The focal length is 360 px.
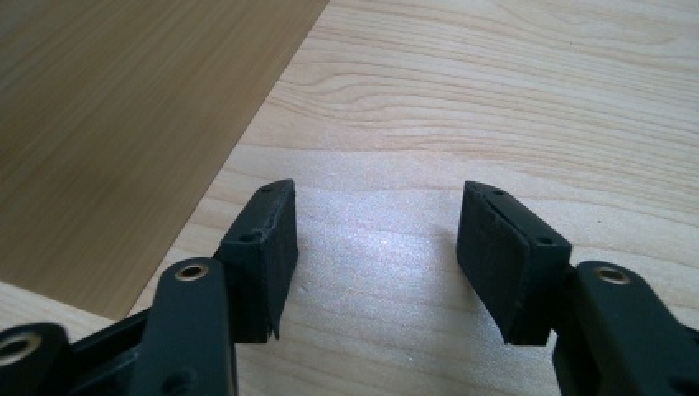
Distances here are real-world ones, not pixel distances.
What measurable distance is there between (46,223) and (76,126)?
0.02 m

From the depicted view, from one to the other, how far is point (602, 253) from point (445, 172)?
0.05m

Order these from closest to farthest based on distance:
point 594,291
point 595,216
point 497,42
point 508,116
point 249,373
point 594,291
point 249,373
point 595,216
point 508,116
point 497,42

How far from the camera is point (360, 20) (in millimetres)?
164

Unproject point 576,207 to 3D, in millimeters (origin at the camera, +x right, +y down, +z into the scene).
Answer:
(75, 3, 117)

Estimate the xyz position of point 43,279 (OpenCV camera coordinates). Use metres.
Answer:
(-0.062, 0.016, 0.072)

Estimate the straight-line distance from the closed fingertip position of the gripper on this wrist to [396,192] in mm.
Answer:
15

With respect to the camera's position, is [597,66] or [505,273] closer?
[505,273]

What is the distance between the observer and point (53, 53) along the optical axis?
6.1cm

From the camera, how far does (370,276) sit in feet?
0.35

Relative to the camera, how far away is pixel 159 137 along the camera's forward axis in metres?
0.09

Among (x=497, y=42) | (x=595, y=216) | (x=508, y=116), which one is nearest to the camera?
(x=595, y=216)

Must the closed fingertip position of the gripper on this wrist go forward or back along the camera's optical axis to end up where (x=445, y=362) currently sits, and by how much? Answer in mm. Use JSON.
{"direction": "back", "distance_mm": 18}

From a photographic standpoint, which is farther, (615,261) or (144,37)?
(615,261)

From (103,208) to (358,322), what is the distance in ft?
0.23

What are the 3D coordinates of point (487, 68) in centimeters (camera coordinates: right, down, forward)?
(5.8, -5.5, 14.9)

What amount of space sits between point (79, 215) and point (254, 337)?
45mm

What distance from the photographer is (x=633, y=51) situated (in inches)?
6.08

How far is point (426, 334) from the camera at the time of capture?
0.322ft

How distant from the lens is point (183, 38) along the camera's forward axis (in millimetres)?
89

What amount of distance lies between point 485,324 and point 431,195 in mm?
42

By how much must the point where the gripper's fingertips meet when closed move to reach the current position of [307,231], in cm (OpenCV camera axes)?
(-2.2, 0.2, 0.0)

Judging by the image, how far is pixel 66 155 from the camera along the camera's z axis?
6.9cm

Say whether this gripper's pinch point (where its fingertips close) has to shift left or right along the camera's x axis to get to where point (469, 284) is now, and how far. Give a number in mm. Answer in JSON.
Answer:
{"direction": "right", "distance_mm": 26}

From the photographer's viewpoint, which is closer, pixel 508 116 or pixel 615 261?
pixel 615 261

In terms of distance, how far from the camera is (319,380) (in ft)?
0.30

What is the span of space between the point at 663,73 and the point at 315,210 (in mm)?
156
